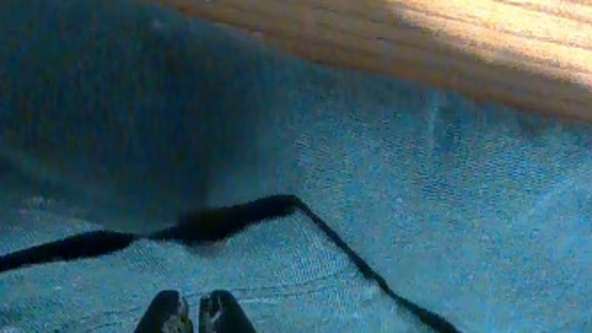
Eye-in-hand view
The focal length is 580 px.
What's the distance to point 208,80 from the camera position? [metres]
0.111
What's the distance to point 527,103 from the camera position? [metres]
0.157
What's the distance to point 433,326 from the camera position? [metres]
0.165
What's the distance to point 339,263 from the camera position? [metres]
0.140
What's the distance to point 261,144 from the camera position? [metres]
0.121
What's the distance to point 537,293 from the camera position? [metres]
0.174
